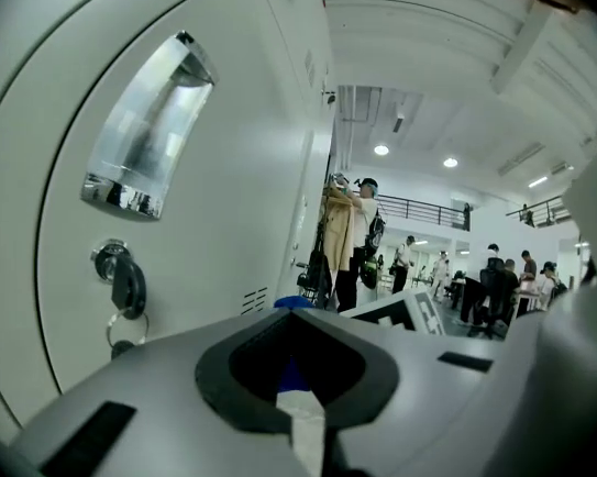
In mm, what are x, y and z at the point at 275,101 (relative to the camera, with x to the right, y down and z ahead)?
(-25, -160, 157)

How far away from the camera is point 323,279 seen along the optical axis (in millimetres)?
1277

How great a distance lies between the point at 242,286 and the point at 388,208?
601.3cm

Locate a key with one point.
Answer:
[126,287]

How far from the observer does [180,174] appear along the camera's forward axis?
3.15 inches

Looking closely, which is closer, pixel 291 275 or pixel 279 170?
pixel 279 170

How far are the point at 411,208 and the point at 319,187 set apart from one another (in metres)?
6.021

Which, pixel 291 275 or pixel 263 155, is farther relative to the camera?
pixel 291 275

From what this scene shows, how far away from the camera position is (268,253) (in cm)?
22.9

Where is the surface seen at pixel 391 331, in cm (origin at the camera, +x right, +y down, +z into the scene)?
(4.7, 4.7, 7.3)

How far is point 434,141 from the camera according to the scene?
3543 millimetres

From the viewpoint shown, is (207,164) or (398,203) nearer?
(207,164)

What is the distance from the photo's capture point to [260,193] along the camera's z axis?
6.86 inches

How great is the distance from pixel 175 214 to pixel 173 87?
7.4 centimetres

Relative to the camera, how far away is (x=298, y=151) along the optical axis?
0.265 m

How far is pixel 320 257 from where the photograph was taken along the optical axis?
127.2cm

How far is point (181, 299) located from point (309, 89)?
39.1 centimetres

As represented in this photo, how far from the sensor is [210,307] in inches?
5.06

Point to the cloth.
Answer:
(297, 301)
